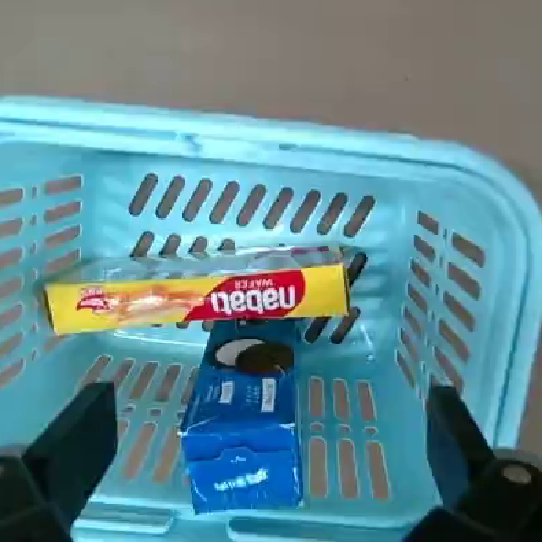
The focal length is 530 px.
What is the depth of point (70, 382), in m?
0.395
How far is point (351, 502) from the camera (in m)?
0.315
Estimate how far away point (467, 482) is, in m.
0.104
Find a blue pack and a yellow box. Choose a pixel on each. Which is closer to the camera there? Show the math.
Blue pack: pixel (247, 412), depth ~ 28.8 cm
Yellow box: pixel (196, 298), depth ~ 34.5 cm
Comparison: 28.8 < 34.5
Closer to the camera: blue pack
